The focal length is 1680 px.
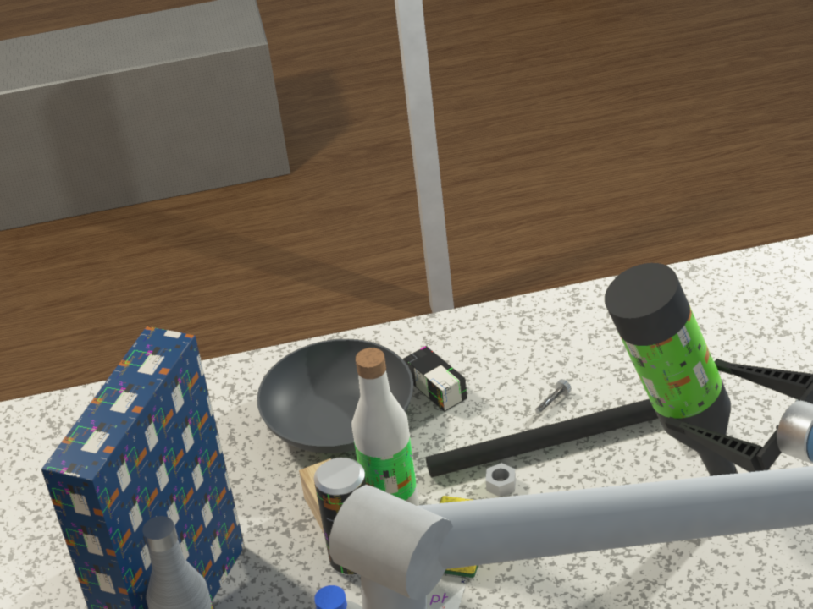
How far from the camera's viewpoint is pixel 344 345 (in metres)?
2.045

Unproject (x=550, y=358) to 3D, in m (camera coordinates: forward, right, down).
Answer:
(2.051, 0.175, 0.066)

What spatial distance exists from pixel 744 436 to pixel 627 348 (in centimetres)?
30.7

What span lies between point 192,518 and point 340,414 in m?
0.324

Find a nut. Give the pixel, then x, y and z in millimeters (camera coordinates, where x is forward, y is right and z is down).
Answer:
(500,485), at (1871, 105, 202)

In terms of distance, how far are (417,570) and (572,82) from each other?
120.48 inches

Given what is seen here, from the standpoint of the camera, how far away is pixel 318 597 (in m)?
1.606

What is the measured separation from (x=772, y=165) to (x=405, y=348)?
1.976m

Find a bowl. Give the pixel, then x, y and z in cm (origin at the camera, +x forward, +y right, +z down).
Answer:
[323,393], at (203.4, -10.0, 10.8)

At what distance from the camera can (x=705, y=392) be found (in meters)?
1.703

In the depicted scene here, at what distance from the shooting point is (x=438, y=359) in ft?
6.612

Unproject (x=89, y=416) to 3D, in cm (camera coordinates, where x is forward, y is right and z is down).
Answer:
(158.6, -29.9, 10.6)

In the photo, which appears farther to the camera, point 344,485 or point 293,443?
point 293,443

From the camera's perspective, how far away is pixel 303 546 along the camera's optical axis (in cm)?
185.3

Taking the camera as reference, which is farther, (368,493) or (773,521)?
(773,521)

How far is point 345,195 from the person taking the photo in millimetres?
3911

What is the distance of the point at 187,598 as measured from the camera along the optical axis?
1613mm

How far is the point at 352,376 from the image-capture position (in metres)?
2.043

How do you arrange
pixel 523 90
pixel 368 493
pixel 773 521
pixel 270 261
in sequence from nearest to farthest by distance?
pixel 368 493 < pixel 773 521 < pixel 270 261 < pixel 523 90
